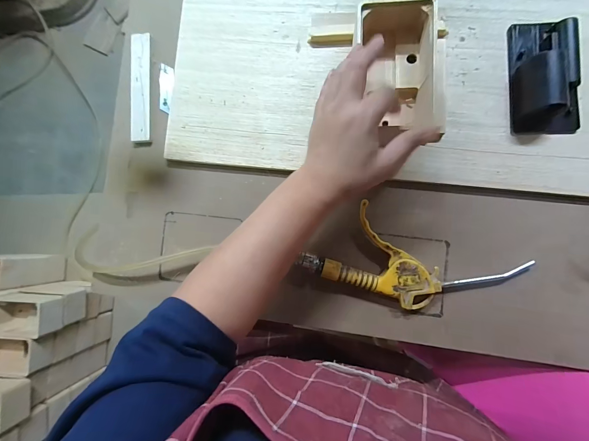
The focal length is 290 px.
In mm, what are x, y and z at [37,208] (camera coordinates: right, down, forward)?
(-765, -34, 849)

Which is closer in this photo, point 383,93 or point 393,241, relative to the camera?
point 383,93

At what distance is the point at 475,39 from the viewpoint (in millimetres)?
315

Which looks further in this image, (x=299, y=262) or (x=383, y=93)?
(x=299, y=262)

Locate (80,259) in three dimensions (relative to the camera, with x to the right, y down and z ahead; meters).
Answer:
(-0.275, 0.050, 0.366)

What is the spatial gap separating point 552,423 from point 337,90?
1.332ft

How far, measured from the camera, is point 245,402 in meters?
0.153

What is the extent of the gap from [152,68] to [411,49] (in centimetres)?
30.7

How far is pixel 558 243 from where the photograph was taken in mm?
303

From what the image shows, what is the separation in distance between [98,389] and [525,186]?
42.0 centimetres

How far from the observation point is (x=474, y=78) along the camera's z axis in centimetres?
31.1

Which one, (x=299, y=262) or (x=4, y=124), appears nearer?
(x=299, y=262)

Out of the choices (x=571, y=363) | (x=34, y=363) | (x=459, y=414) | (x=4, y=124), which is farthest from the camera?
(x=4, y=124)

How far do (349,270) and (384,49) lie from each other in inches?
9.44

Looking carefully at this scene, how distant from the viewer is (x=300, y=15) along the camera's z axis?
0.334m

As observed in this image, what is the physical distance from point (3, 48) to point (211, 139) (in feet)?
3.402

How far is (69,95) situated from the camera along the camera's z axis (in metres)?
0.813

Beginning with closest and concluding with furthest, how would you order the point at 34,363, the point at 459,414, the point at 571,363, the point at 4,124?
1. the point at 459,414
2. the point at 571,363
3. the point at 34,363
4. the point at 4,124

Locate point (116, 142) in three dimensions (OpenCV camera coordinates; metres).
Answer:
(-0.221, -0.097, 0.355)

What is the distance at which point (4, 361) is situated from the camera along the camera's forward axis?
626 millimetres

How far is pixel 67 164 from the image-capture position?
0.858 meters

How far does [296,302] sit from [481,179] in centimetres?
23.9

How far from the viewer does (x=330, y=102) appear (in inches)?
9.64
